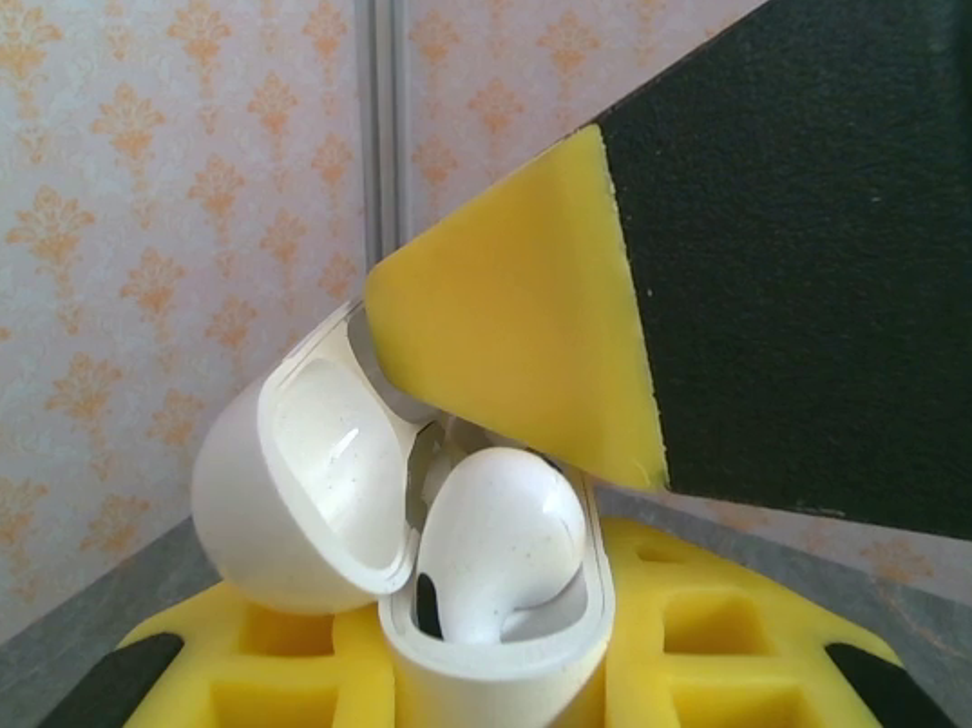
Where along the depth axis is the charging case, counting from the camera?

57 millimetres

What's the actual width across the white earbud?

16 millimetres

What's the z-distance of the lid from the camera?

56 millimetres

